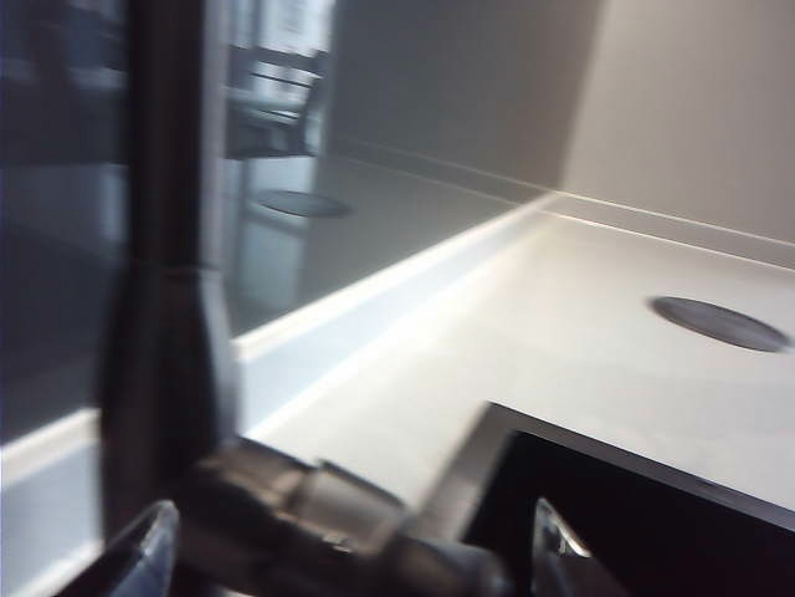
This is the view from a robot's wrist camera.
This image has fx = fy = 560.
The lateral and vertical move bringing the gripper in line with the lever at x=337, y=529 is 0.4 inches to the left and 1.6 inches down.
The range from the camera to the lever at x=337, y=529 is 5.7 inches.
